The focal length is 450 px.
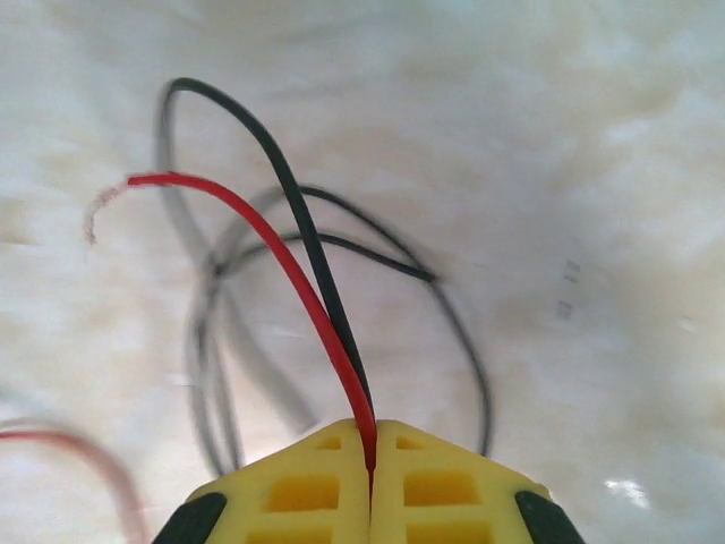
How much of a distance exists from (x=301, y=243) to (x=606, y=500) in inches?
5.90

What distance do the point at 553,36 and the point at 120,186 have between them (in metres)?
0.194

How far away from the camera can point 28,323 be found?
220 mm

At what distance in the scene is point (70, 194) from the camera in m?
0.214

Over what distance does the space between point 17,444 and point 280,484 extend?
228 millimetres

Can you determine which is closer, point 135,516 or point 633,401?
point 633,401

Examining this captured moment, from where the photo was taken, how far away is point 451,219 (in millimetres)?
172

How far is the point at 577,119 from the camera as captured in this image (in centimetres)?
16.1

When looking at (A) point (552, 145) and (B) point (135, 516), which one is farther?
(B) point (135, 516)

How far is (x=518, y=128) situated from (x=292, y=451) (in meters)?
0.142

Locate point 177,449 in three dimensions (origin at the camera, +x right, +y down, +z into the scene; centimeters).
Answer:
(-8.4, 7.8, 20.0)

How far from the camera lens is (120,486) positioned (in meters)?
0.208

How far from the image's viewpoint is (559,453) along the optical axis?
16.3 cm

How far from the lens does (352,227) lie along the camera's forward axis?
18.1 cm

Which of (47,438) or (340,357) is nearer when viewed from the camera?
(340,357)

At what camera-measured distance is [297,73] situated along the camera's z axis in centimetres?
18.6

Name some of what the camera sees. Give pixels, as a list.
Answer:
- thin red wire (284,266)
- thin black wire (266,142)

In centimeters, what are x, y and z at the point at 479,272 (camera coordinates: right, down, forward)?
(4.4, -0.2, 16.9)
